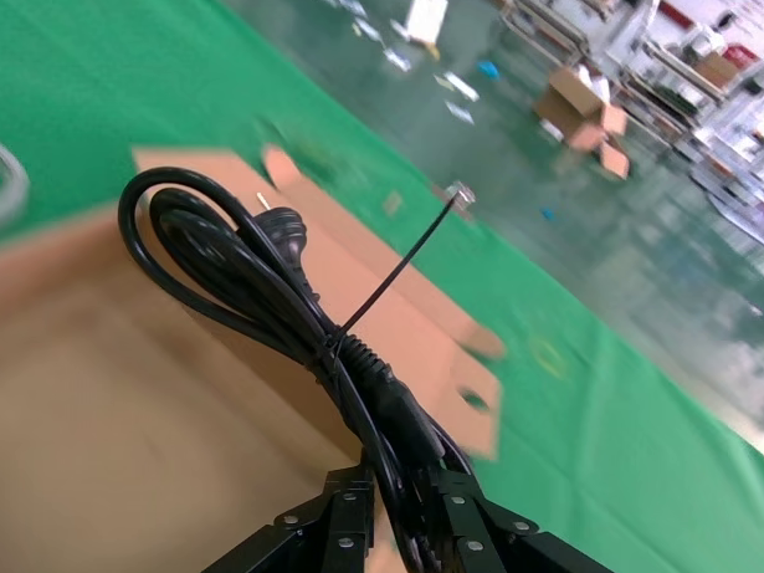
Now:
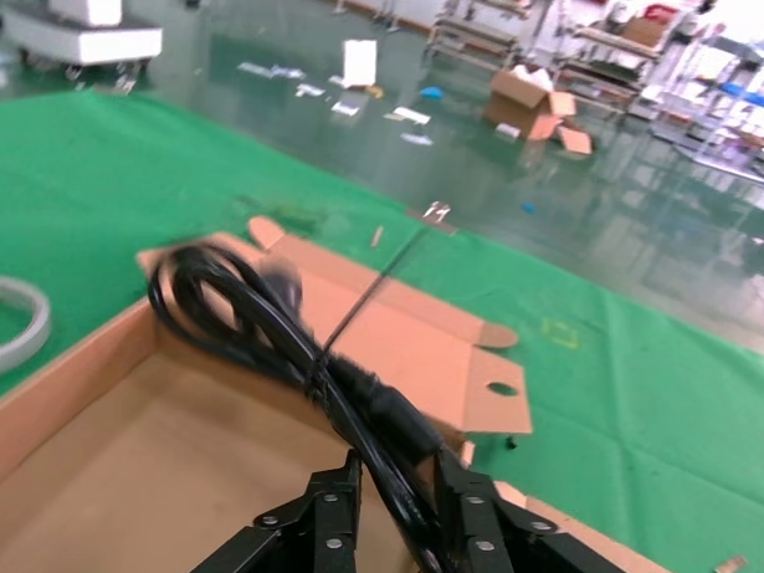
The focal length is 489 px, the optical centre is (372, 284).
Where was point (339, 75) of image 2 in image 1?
[401, 22]
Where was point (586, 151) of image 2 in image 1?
[622, 174]
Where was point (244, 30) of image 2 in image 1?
out of view
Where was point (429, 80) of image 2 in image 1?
[489, 55]
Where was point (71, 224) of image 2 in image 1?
[75, 97]
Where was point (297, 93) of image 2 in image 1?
[356, 31]
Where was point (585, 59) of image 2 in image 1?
[651, 81]
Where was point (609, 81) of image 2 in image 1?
[666, 110]
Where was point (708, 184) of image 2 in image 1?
[727, 242]
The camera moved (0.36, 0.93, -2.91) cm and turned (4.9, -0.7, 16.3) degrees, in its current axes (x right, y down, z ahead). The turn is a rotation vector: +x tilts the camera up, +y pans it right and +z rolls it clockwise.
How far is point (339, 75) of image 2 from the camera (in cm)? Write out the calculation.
In image 1: (401, 22)
Lens distortion: small
Without the rotation = (401, 22) rotated by (-4.9, 0.7, -16.3) degrees = (340, 75)
Shift in x = 340 - 339 = 1 px, too small to triangulate
Depth by eye: about 435.8 cm
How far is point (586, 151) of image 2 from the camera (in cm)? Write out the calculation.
In image 1: (622, 174)
Lens distortion: small
Without the rotation = (622, 174) rotated by (-4.9, 0.7, -16.3) degrees = (590, 151)
Shift in x = 590 - 586 = 4 px, too small to triangulate
Depth by eye: about 439.0 cm
